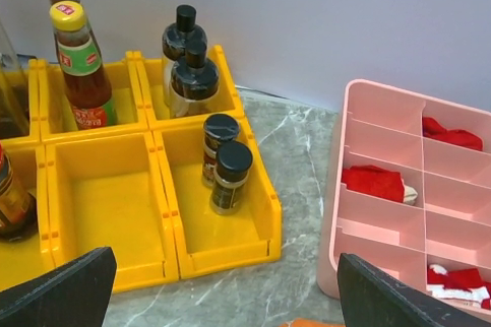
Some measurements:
> How distant is the black cap at 233,154 from the dark bottle at 194,73 (centimeters)?
11.8 centimeters
> Any idea how wide the black cap at 233,154 is (centimeters)?
Maybe 3.8 centimeters.
> Any idea how wide the dark bottle at 194,73 is (centimeters)?
Close to 5.6 centimeters.
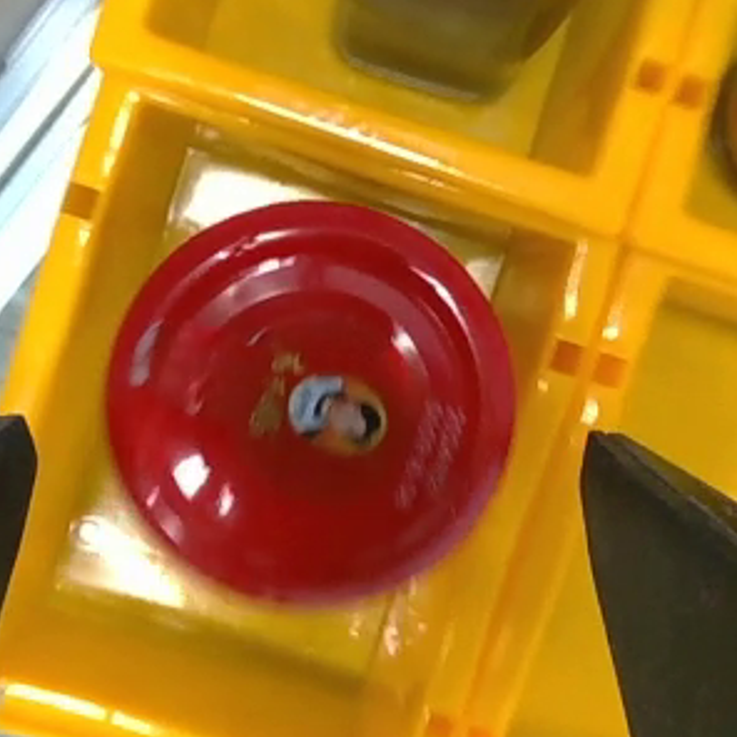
> Any idea how wide the red cap is (centimeters)?
Maybe 6.4 centimeters.
